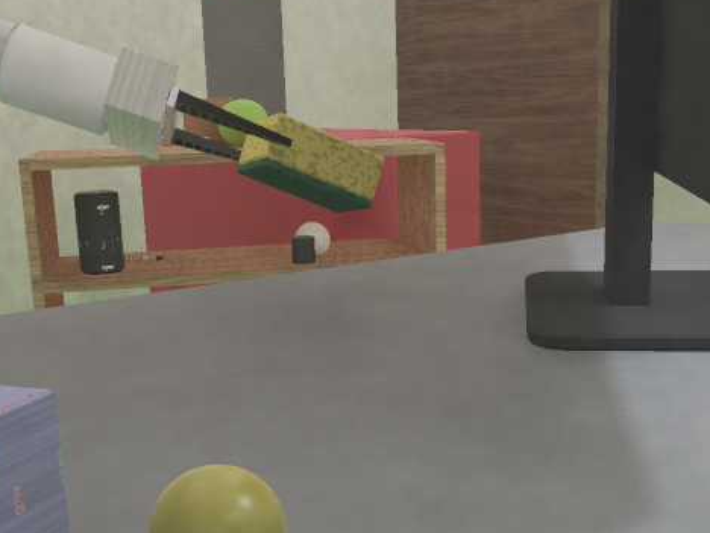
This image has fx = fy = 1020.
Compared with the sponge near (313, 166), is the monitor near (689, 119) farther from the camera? nope
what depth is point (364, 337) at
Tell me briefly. About 64.4 cm from the camera.
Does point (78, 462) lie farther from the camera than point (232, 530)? yep
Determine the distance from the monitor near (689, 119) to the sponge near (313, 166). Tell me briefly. Looks like 29.9 cm.
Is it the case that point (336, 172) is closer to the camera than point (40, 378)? nope
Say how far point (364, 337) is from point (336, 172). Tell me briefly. Just about 16.2 cm.
